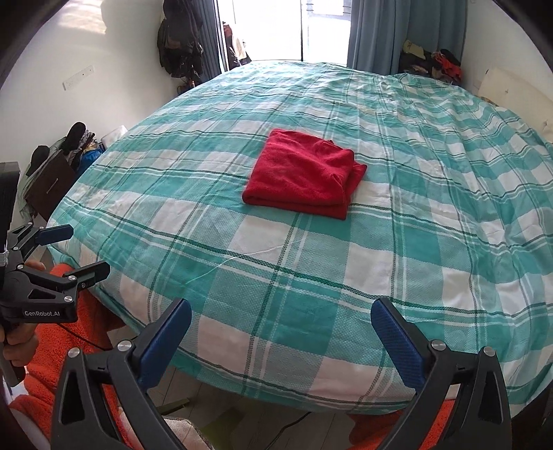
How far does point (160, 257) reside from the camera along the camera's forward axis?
30.0cm

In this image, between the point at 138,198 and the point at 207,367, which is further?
the point at 138,198

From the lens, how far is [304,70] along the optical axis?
1.00 m

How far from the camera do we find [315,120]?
0.56 meters

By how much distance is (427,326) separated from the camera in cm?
22.4

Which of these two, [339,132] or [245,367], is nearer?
[245,367]

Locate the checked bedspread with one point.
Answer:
(415, 225)

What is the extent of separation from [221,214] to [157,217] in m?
0.13

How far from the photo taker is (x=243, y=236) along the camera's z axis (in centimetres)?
31.7

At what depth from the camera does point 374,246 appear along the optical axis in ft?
1.01

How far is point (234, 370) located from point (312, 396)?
11.5 cm

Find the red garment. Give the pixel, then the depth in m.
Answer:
(304, 178), 0.364 m

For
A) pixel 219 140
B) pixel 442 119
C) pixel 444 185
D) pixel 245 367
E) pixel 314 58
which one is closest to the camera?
pixel 245 367

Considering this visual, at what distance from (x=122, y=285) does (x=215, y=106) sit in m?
0.69

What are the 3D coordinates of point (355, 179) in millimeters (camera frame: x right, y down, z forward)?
(149, -114, 389)

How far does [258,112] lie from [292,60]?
2.44 metres

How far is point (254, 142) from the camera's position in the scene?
0.49 meters

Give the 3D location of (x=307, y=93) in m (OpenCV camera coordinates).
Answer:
(0.112, -0.577, 0.706)

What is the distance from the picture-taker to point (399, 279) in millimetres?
272
